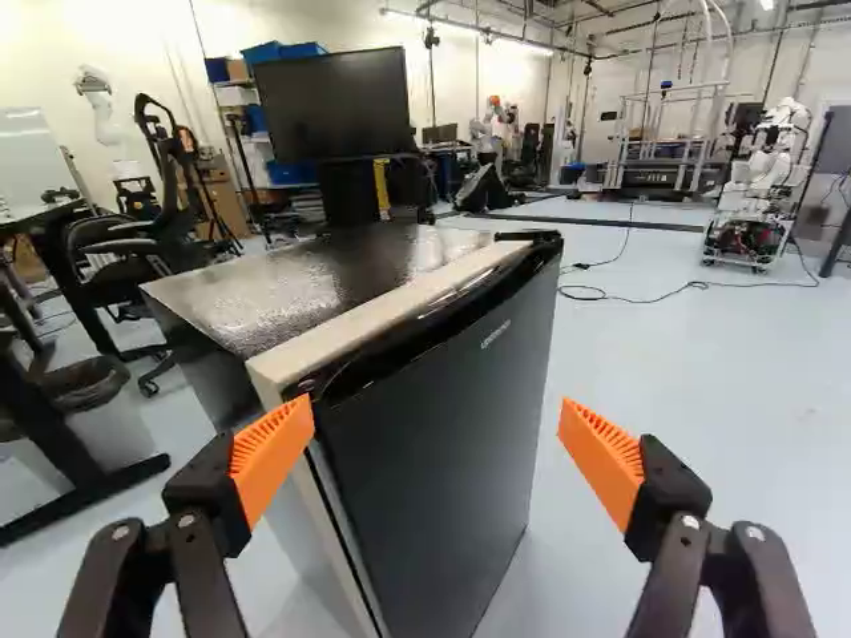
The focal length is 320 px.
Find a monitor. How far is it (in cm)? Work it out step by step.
Location: (335, 105)
Opposite edges: (264, 115), (407, 98)
Span in the image = sqrt((407 - 264)^2 + (115 - 98)^2) = 144 px
Physical span ≈ 158.6 cm
Depth = focal length * physical span / span in the image = 320 * 158.6 / 144 = 352.4 cm
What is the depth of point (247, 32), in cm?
435.1
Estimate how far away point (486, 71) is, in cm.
675.1
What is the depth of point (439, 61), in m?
6.11
